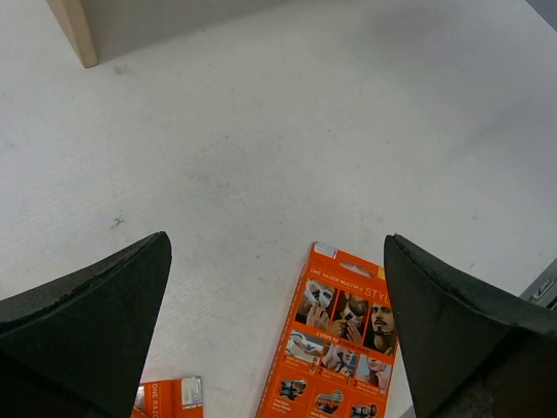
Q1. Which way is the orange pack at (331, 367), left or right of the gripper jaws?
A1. Right!

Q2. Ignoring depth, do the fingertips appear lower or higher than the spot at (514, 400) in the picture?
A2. The fingertips are higher in the picture.

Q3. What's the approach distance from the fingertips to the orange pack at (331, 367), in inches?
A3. Around 0.8 in to go.

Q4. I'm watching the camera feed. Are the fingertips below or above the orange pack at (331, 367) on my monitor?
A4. In the image, the fingertips are above the orange pack at (331, 367).

